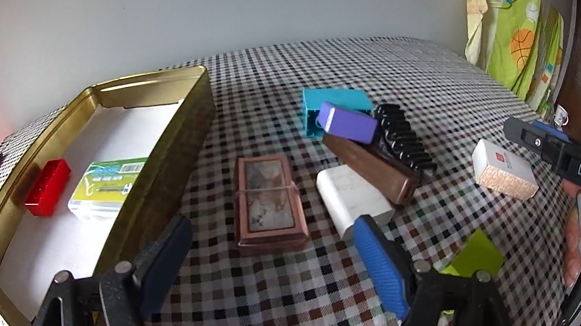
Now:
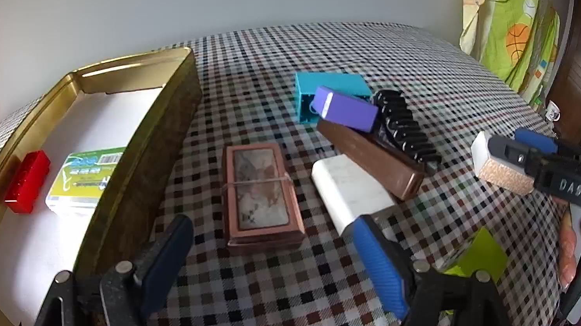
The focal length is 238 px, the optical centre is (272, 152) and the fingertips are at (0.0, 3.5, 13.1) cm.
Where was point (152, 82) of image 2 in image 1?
[169, 98]
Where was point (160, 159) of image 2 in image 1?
[177, 169]
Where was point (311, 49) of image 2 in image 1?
[319, 65]
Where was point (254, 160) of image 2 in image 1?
[263, 170]
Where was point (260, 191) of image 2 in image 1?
[269, 198]
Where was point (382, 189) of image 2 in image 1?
[380, 195]
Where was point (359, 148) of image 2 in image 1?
[359, 158]
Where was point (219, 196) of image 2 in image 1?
[232, 203]
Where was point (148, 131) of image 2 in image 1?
[168, 143]
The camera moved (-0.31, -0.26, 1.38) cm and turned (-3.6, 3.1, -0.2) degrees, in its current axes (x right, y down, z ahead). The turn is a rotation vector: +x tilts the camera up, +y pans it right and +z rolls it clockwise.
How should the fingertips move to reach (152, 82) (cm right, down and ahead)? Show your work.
Match in image 1: (169, 98)
Lens distortion: too large to triangulate
Estimated depth ≈ 21.2 cm
Right of the camera ≈ -12.1 cm
Down from the camera ≈ -7.1 cm
Offset = (right, down, depth) - fingertips = (-12.1, -7.1, 21.2) - (0.0, 3.5, 13.1) = (-12.1, -10.6, 8.1) cm
Between the fingers? no
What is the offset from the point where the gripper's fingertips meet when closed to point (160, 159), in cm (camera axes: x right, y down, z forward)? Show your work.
Match in image 1: (177, 169)
Lens distortion: small
Without the rotation = (177, 169) rotated by (3.6, -3.1, 0.2) degrees = (162, 154)
Shift in y = 154 - 159 = -5 px, too small to triangulate
Estimated depth ≈ 13.8 cm
Right of the camera ≈ -7.0 cm
Down from the camera ≈ 0.4 cm
Offset = (right, down, depth) - fingertips = (-7.0, 0.4, 13.8) - (0.0, 3.5, 13.1) = (-7.0, -3.1, 0.7) cm
Between the fingers? no
